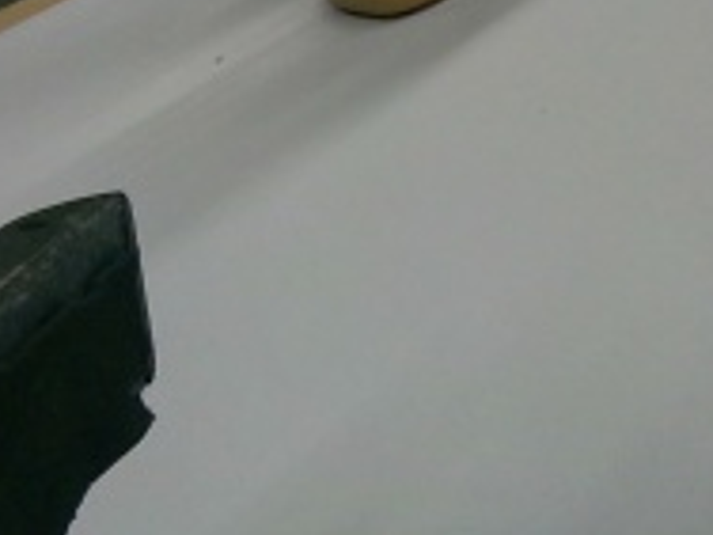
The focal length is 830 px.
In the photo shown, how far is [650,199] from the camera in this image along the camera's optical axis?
20.7cm

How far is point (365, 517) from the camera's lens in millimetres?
163

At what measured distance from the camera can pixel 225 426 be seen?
0.192 meters

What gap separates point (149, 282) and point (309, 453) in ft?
0.279

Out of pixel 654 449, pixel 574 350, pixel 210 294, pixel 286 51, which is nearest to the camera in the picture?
pixel 654 449

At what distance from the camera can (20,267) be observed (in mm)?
82

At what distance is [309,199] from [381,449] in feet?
0.319

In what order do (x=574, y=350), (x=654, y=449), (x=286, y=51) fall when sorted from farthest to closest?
(x=286, y=51), (x=574, y=350), (x=654, y=449)

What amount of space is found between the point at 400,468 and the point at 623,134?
0.397 feet

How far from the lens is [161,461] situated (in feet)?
0.623

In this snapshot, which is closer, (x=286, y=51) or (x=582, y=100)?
(x=582, y=100)

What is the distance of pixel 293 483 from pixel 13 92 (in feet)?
0.853

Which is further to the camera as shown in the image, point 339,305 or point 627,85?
point 627,85

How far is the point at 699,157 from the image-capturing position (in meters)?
0.213

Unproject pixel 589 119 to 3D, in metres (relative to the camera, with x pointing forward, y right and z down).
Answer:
(0.240, 0.070, -0.044)

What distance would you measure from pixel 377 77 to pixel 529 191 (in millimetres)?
93

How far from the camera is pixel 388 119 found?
270 millimetres

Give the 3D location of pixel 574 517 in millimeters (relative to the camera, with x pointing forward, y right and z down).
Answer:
(149, 41, 47)

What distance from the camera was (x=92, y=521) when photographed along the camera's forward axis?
0.601ft

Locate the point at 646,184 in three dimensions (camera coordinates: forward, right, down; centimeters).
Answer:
(21.2, 7.8, -2.2)

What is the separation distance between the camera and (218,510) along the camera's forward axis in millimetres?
175

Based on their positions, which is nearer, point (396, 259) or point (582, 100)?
point (396, 259)

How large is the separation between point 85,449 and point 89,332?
12mm
